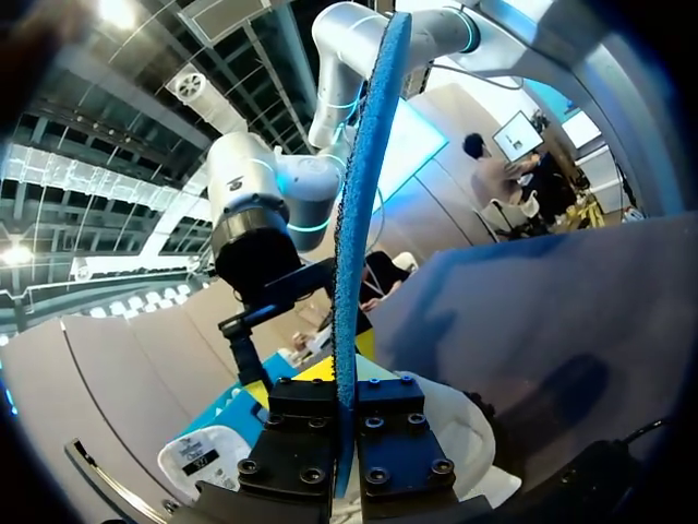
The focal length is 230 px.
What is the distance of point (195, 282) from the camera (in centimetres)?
559.9

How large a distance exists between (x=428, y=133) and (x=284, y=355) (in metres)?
2.541

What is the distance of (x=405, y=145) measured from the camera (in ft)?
5.138

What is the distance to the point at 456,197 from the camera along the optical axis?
1.888m

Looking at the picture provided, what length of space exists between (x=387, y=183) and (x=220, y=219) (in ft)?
5.708

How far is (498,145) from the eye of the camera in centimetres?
182.0

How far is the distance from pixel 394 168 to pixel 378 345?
1.536m

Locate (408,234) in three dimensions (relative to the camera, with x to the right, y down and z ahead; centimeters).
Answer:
(56.3, -30.5, 204.7)

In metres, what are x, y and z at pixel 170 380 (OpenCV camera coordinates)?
(-1.466, 0.939, 1.331)

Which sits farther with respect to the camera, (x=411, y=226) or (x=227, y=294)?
(x=227, y=294)

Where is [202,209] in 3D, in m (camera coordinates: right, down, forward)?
(-3.437, -1.392, 4.600)

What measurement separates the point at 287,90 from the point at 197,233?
4365 millimetres

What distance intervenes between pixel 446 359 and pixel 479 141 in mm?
2106

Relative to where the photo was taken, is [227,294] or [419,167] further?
[227,294]

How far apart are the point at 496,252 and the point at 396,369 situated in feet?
1.085

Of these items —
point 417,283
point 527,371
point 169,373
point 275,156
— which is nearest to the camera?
point 527,371

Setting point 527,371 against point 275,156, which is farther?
point 275,156

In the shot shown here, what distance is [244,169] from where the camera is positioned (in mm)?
239

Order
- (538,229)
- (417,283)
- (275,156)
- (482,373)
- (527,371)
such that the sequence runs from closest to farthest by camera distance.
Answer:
(527,371)
(482,373)
(275,156)
(417,283)
(538,229)

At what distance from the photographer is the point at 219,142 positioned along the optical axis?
276mm

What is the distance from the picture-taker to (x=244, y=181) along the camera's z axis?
227mm

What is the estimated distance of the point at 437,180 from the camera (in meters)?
1.901

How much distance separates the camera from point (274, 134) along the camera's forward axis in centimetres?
504.8
